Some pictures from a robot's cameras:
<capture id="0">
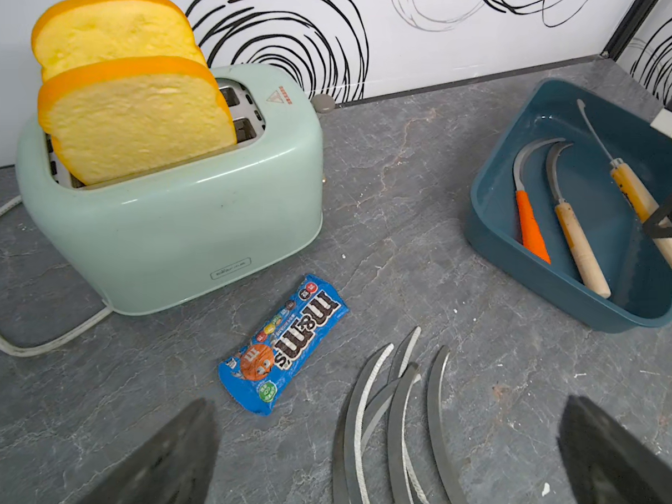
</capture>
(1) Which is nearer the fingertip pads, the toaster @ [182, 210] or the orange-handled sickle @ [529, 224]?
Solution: The toaster
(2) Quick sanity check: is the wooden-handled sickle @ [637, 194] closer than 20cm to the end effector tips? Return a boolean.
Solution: False
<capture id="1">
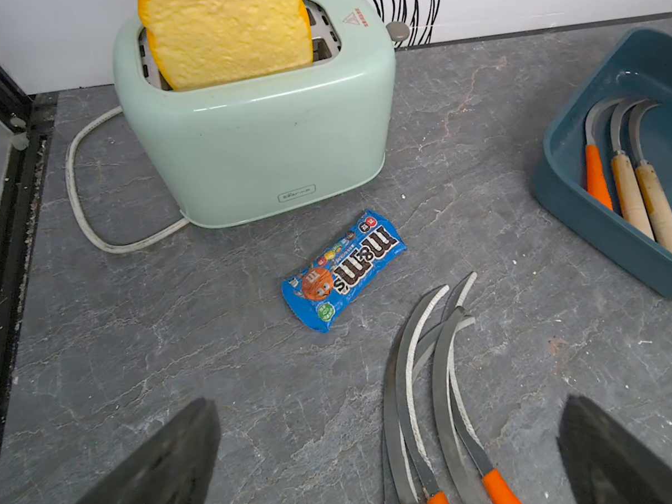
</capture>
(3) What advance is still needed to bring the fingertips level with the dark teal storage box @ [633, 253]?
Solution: 25.5cm
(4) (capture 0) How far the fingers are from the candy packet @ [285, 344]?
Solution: 29.5cm
